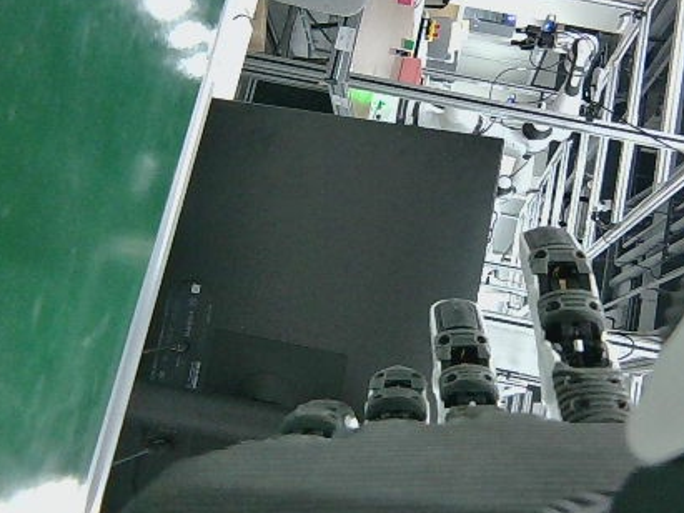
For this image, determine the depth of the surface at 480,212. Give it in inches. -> 26.1 inches
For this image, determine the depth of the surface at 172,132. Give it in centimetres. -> 26.3 centimetres
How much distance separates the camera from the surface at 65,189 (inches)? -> 7.8 inches
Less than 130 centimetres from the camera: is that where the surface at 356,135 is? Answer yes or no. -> Yes
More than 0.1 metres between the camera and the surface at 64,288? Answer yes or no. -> Yes
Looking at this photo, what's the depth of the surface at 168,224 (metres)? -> 0.279 metres
